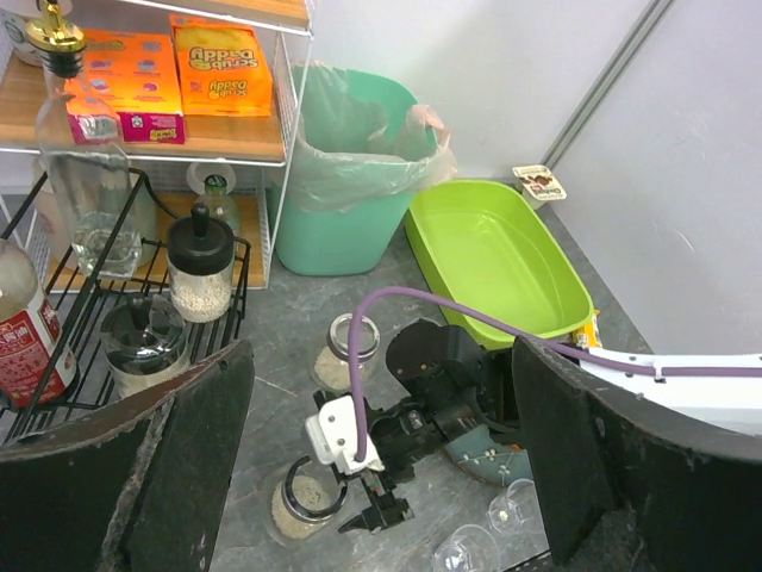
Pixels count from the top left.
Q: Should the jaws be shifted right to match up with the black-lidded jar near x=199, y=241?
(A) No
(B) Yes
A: (A) No
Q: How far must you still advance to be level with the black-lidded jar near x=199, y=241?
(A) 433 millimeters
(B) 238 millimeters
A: (B) 238 millimeters
